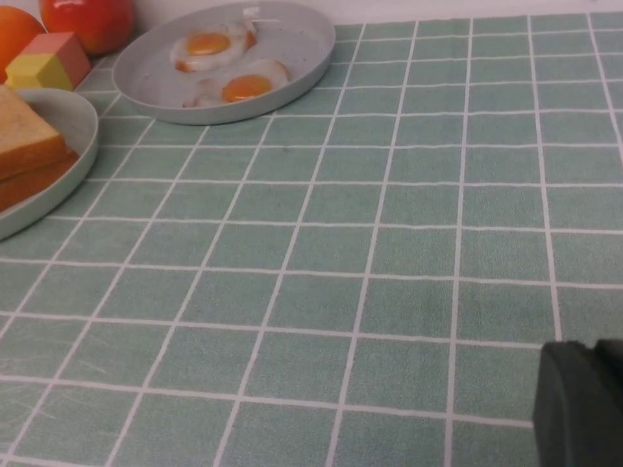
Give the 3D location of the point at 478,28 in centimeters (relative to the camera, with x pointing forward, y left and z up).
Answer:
(51.2, -14.6, 18.0)

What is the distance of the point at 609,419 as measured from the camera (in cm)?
8.4

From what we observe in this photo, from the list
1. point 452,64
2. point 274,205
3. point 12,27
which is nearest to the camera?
point 274,205

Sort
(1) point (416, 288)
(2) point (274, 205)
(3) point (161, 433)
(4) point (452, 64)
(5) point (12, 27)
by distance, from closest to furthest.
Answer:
(3) point (161, 433) → (1) point (416, 288) → (2) point (274, 205) → (4) point (452, 64) → (5) point (12, 27)

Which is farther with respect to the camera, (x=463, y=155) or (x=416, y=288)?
(x=463, y=155)

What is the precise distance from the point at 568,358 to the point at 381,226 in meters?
0.250

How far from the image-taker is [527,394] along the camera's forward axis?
9.88 inches

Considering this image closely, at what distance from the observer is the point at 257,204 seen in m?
0.381

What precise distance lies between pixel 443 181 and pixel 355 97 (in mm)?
127

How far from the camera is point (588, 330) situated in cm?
26.9

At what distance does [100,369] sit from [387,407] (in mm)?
146

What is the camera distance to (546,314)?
0.280m

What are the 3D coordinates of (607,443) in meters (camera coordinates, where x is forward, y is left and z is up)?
(0.080, -0.041, -0.030)

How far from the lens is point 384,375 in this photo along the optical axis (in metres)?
0.271

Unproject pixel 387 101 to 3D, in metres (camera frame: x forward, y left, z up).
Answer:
(0.447, -0.058, 0.101)

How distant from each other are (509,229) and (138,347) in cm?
21.0

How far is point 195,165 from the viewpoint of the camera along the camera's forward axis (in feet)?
1.391

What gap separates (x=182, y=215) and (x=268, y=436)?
173 mm

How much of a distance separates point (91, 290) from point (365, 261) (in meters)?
0.158

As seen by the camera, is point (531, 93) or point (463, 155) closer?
point (463, 155)

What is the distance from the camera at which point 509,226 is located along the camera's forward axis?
1.076ft

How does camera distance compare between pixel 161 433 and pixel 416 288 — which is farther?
pixel 416 288

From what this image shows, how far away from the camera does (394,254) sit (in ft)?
1.074
